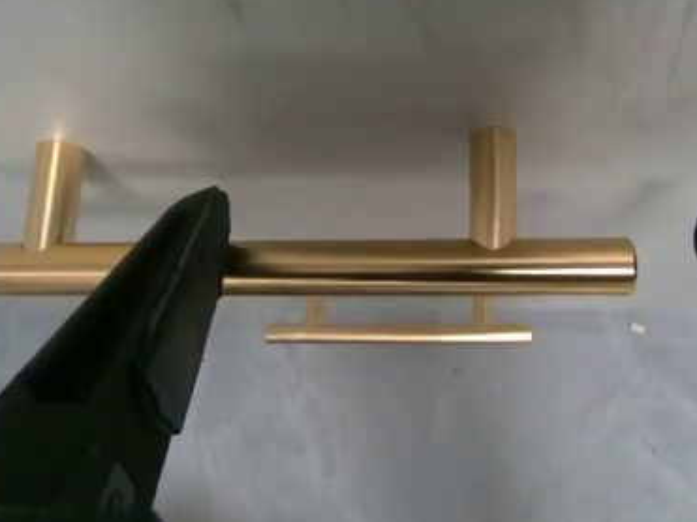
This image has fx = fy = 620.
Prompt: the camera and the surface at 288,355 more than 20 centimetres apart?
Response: yes

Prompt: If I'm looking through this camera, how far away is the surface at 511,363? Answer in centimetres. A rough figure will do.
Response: 48 centimetres

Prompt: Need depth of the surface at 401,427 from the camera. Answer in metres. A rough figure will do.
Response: 0.49 metres

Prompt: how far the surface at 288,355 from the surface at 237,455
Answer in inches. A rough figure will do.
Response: 3 inches

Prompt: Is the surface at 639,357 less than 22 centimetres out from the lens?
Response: no

